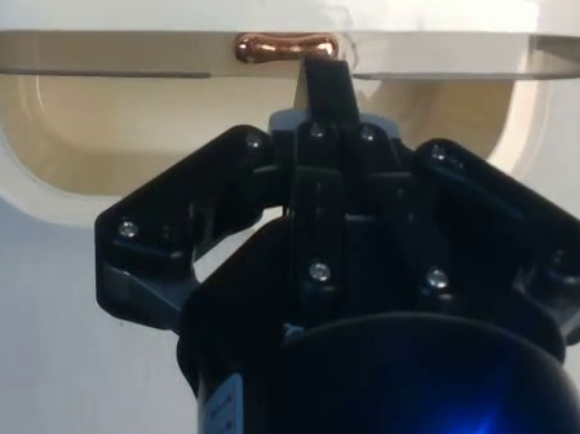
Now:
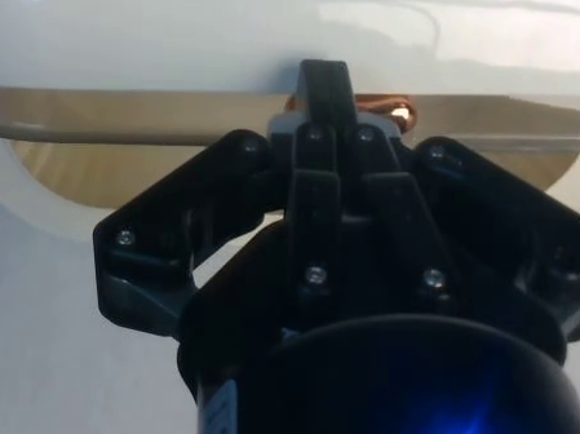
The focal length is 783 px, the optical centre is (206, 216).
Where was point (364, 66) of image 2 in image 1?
[299, 14]
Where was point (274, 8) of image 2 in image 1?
out of view
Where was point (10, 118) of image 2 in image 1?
[10, 60]
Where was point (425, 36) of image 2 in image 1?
out of view
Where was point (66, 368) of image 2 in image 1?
[52, 393]
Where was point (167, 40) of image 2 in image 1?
out of view
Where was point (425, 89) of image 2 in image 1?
[349, 33]
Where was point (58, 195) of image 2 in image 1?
[48, 185]
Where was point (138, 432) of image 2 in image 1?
out of view
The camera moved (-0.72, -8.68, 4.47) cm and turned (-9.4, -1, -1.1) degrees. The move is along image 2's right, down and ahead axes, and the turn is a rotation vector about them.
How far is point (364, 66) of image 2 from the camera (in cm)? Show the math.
Same point in image 1: (299, 14)
Lens distortion: small
Without the rotation = (299, 14) rotated by (9.4, 1, 1.1) degrees = (324, -129)
Disparity in y = -129 - 66 = -195 px
Pixels from centre = -129 - 216 = -345 px
Depth = (focal length * move down - pixels from centre * move ahead) / disparity = (783 * (-8.68) - (-345) * 4.47) / (-195) = (-6796.44 - (-1542.15)) / (-195) = -5254.29 / (-195) = 26.9 cm
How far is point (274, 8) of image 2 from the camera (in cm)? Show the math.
Same point in image 1: out of view, so can't triangulate
Depth ≈ 26.2 cm
